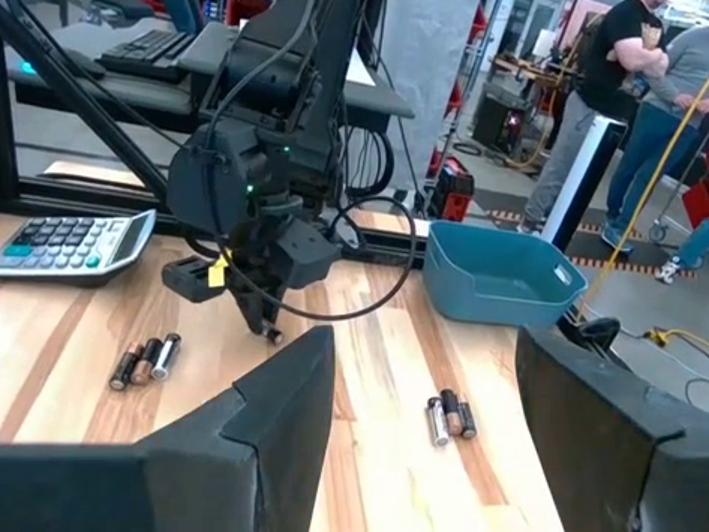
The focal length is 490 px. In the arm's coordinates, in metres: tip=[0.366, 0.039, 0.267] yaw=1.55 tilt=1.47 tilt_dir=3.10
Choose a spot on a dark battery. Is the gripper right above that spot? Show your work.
Dark battery: pixel (128, 360)
Where the gripper would land: below the image
Offset right in the image ≈ -0.180 m
Offset up in the image ≈ 0.248 m
Image right, in the arm's axes = (cos(yaw), sin(yaw)) = (cos(1.55), sin(1.55)) = (0.021, 1.000)
Image up, in the arm's axes = (-sin(yaw), cos(yaw)) = (-1.000, 0.021)
Move = offset right * image right + offset up * image up = -0.180 * (0.021, 1.000) + 0.248 * (-1.000, 0.021) = (-0.252, -0.175) m
Target = tip + move = (0.366, 0.039) + (-0.252, -0.175) = (0.114, -0.136) m
Distance to move = sqrt((-0.252)^2 + (-0.175)^2) = 0.307 m
Lined up (within 0.02 m)? 0.307 >= 0.02, so no
